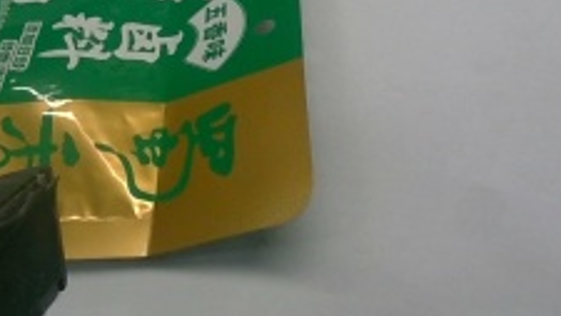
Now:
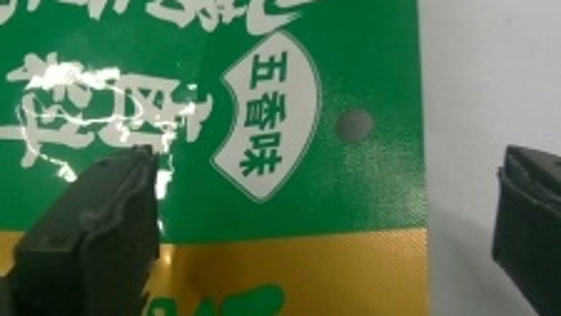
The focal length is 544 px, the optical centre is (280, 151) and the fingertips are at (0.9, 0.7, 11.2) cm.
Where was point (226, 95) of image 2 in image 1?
[191, 29]
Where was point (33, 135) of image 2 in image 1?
[73, 54]
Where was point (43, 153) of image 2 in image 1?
[80, 62]
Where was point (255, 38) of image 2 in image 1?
[206, 0]
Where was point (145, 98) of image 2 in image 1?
[141, 35]
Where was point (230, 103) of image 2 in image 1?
[194, 32]
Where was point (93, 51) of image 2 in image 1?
[107, 11]
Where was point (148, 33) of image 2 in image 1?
[141, 3]
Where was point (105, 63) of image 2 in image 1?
[115, 17]
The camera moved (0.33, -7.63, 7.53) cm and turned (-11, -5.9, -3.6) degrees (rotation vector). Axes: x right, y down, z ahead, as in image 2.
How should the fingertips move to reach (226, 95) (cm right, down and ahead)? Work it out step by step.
In image 1: (191, 29)
Lens distortion: small
Corrected for the turn = (191, 29) rotated by (11, 5.9, 3.6) degrees = (256, -89)
Disparity in y = -89 - 95 = -184 px
Pixels from centre = -89 - 151 = -240 px
Depth = (focal length × move down - pixels from centre × move ahead) / disparity = (544 × (-7.63) - (-240) × 7.53) / (-184) = (-4150.72 - (-1807.2)) / (-184) = -2343.52 / (-184) = 12.7 cm
Right of the camera = (x - centre x) × depth / focal length = (226 - 280) × 12.7 / 544 = -1.3 cm
Down from the camera = (y - centre y) × depth / focal length = (95 - 151) × 12.7 / 544 = -1.3 cm
From the fingertips = (right, down, depth) - fingertips = (-1.3, -1.3, 12.7) - (0.9, 0.7, 11.2) = (-2.2, -2.0, 1.5) cm
Is that point where the fingertips would close? no
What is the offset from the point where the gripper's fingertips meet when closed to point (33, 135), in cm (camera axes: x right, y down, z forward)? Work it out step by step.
In image 1: (73, 54)
Lens distortion: small
Corrected for the turn = (73, 54) rotated by (11, 5.9, 3.6) degrees = (135, -65)
Disparity in y = -65 - 135 = -200 px
Pixels from centre = -65 - 151 = -216 px
Depth = (focal length × move down - pixels from centre × move ahead) / disparity = (544 × (-7.63) - (-216) × 7.53) / (-200) = (-4150.72 - (-1626.48)) / (-200) = -2524.24 / (-200) = 12.6 cm
Right of the camera = (x - centre x) × depth / focal length = (33 - 280) × 12.6 / 544 = -5.7 cm
Down from the camera = (y - centre y) × depth / focal length = (135 - 151) × 12.6 / 544 = -0.4 cm
From the fingertips = (right, down, depth) - fingertips = (-5.7, -0.4, 12.6) - (0.9, 0.7, 11.2) = (-6.6, -1.1, 1.4) cm
Is that point where the fingertips would close? no
